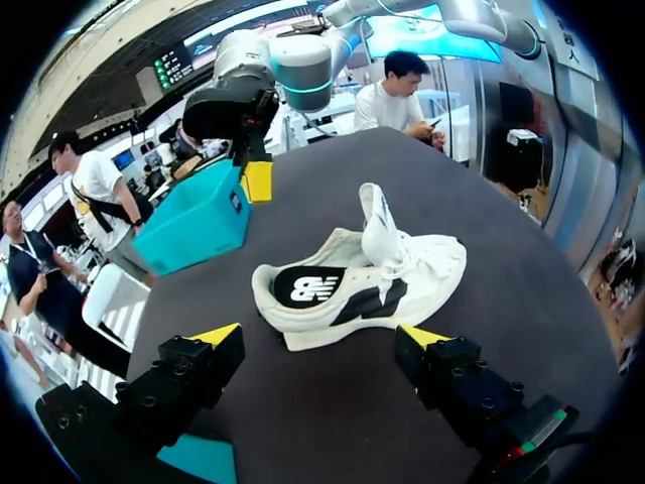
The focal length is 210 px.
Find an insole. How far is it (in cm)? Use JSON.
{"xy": [300, 287], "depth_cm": 24.6}
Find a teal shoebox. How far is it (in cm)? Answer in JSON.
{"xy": [200, 222], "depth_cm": 41.0}
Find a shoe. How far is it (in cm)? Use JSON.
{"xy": [377, 277], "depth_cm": 21.5}
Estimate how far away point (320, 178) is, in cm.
62.2
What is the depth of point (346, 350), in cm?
25.3
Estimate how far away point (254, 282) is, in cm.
22.4
